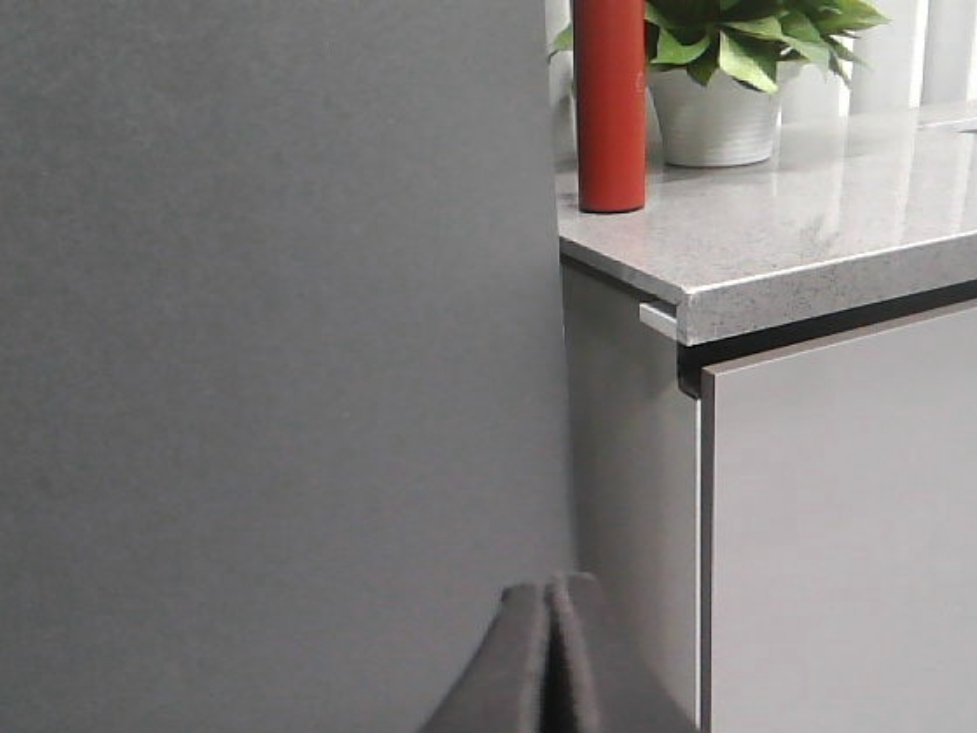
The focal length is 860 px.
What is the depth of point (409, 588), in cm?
63.9
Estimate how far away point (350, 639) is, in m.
0.622
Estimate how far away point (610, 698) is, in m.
0.082
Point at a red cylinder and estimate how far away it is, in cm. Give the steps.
Pixel: (610, 97)
Endpoints: (577, 106), (645, 106)
Size in pixels = 645 − 577 = 68 px
Physical size ≈ 6.8 cm
Distance = focal length × physical size ÷ size in pixels = 860 × 6.8 ÷ 68 = 86.0 cm
